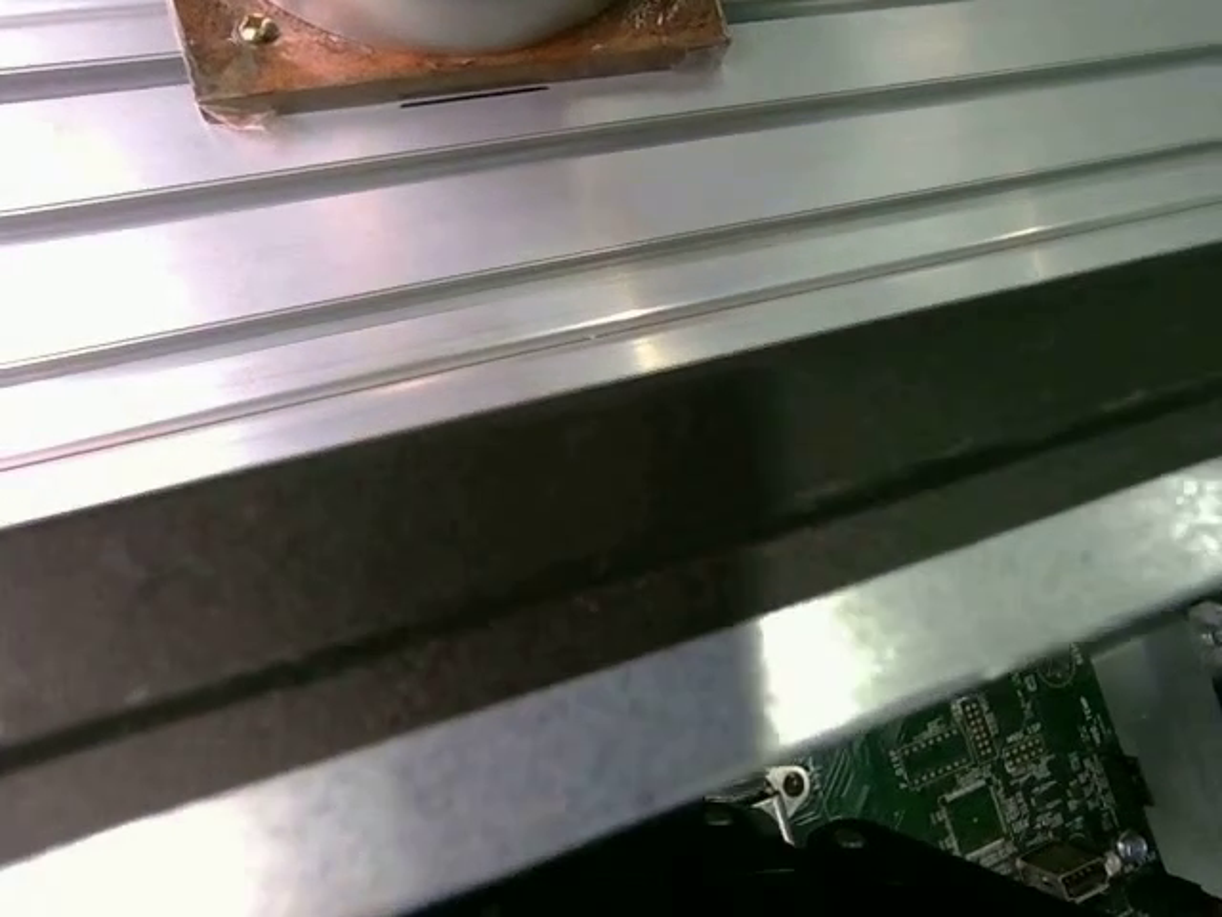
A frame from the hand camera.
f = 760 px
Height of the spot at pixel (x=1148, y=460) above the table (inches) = 6.5
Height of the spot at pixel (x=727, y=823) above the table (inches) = 3.4
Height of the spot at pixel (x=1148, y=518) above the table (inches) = 6.5
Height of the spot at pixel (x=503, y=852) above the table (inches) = 6.5
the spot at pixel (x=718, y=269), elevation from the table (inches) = 0.0
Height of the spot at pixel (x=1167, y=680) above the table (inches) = 0.0
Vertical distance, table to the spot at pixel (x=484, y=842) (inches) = 6.5
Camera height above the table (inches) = 7.8
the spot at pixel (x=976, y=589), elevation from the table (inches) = 6.5
